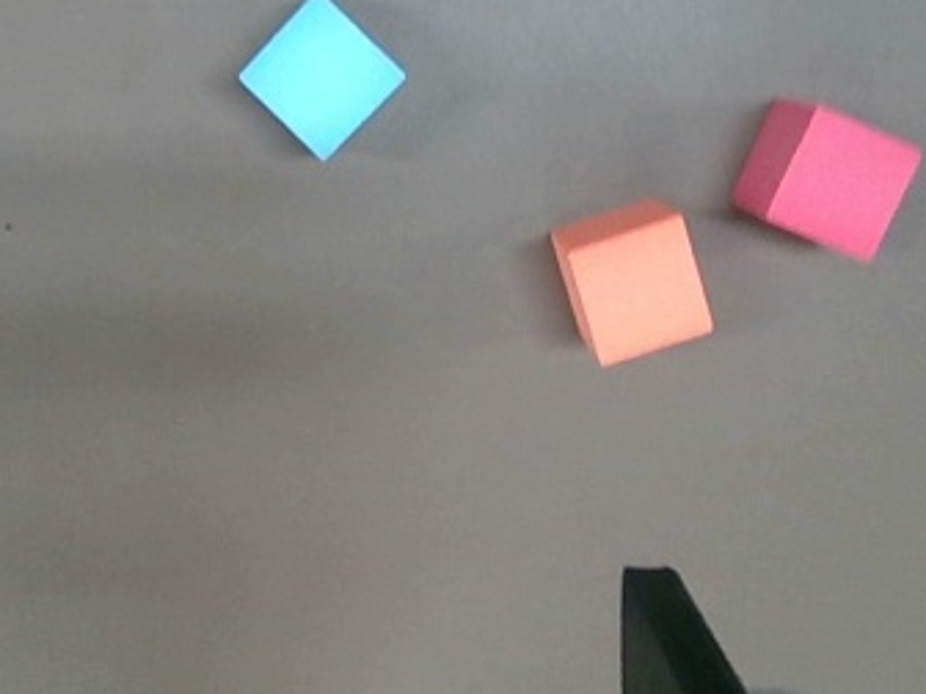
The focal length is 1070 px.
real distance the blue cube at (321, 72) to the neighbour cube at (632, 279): 19 cm
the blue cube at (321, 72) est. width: 6 cm
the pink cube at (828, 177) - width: 8 cm
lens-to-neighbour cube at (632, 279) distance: 54 cm
